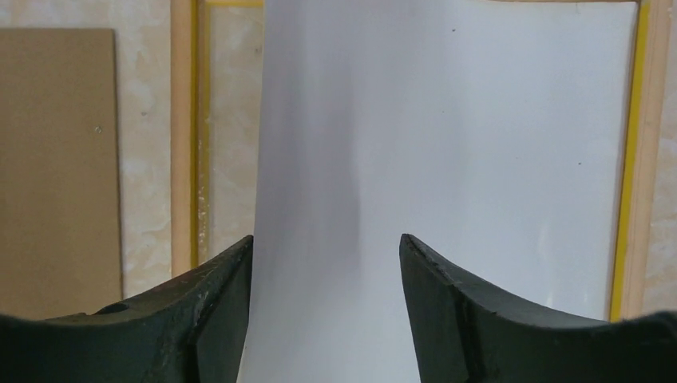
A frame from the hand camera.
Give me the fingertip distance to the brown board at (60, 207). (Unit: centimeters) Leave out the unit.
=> 25
